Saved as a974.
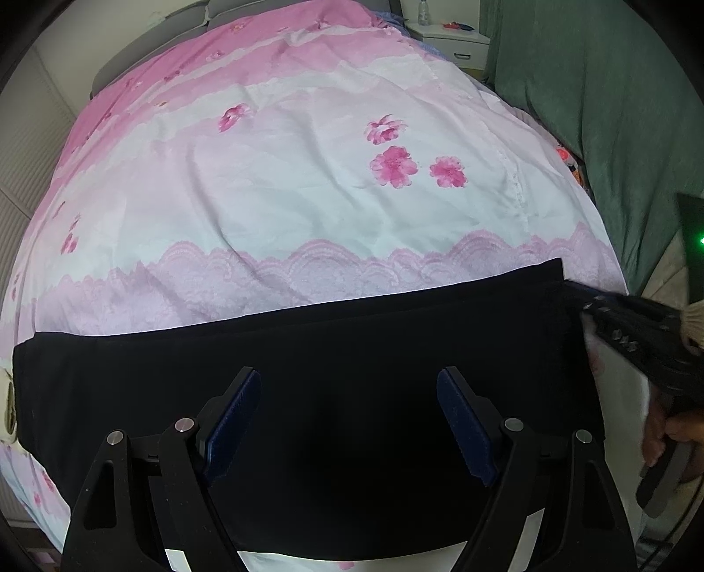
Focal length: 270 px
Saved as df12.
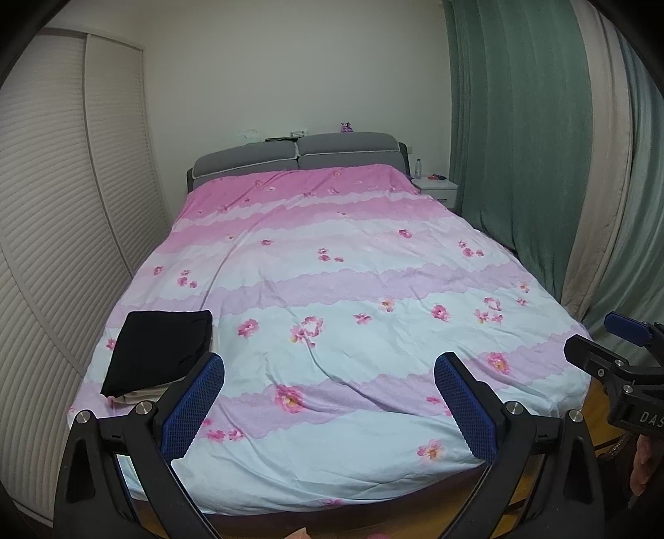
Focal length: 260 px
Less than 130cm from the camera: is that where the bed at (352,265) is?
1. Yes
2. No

1

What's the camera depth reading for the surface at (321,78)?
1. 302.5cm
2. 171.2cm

2

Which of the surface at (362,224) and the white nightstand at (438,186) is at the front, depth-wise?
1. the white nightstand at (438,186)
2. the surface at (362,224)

2

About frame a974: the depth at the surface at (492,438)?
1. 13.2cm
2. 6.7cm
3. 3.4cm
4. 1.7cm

2

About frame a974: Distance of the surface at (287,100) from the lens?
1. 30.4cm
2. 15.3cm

1

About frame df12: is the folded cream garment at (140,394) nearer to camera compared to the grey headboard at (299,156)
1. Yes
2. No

1

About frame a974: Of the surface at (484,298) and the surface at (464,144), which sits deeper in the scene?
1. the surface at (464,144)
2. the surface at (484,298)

1

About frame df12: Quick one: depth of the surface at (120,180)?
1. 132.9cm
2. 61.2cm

1

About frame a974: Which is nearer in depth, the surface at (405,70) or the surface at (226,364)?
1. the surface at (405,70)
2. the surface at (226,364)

2

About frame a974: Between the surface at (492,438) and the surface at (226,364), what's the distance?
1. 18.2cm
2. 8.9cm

1

